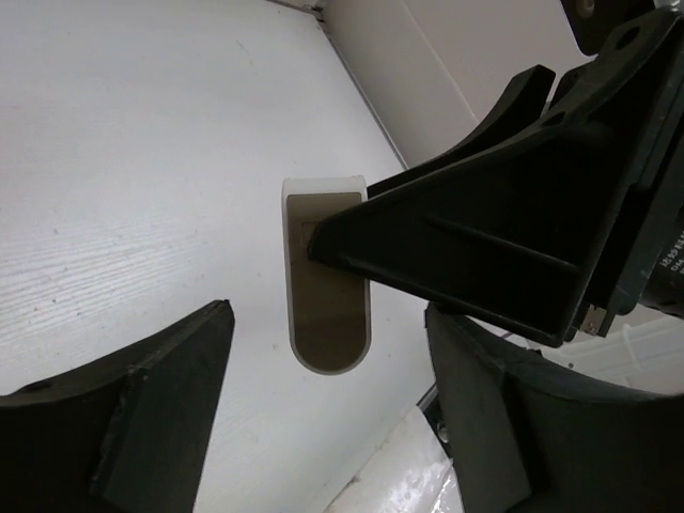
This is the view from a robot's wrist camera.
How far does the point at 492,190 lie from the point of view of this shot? 128 millimetres
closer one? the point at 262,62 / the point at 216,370 the point at 216,370
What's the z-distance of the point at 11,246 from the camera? 316 millimetres
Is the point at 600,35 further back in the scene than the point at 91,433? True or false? true
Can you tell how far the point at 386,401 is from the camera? 521 millimetres
